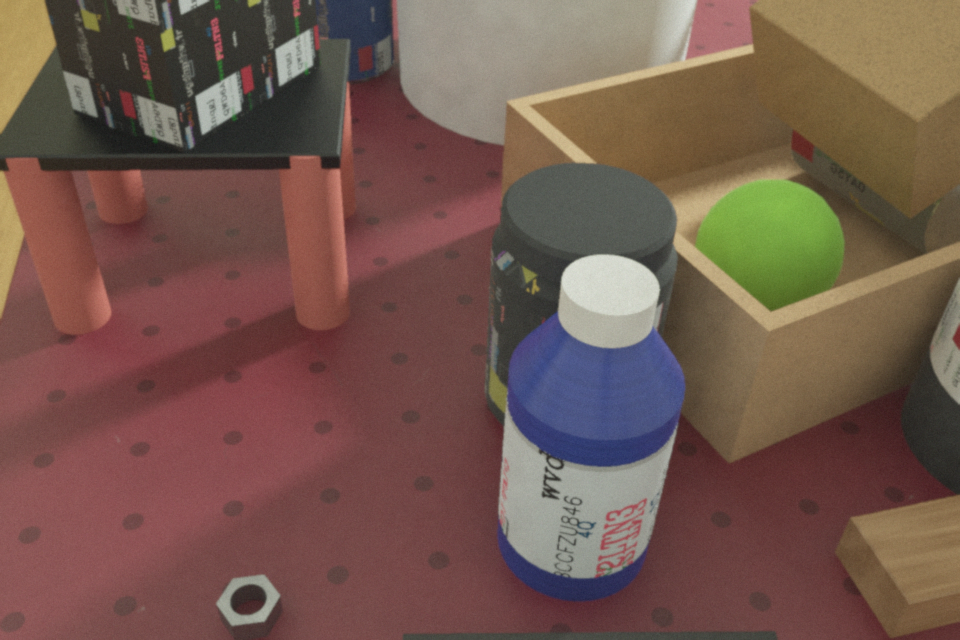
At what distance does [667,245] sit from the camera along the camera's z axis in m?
0.357

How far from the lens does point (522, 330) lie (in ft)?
1.224

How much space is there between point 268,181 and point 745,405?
315 mm

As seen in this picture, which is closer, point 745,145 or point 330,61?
point 330,61

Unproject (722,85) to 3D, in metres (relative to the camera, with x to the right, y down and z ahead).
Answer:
(0.139, -0.135, 0.552)

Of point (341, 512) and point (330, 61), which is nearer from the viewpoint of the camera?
point (341, 512)

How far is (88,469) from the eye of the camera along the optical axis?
0.397m

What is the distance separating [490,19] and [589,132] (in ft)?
0.312

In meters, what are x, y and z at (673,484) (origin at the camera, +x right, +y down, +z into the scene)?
(0.081, 0.069, 0.401)

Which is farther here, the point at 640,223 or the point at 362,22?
the point at 362,22

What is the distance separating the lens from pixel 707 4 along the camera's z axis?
791 millimetres

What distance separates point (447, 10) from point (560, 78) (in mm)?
78

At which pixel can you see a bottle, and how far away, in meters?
[588,434], 0.299 meters

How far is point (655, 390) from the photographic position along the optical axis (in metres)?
0.303

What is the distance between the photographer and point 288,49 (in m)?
0.442

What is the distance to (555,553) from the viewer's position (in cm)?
34.0

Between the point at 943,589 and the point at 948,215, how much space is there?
22.0cm

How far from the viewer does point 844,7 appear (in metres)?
0.459
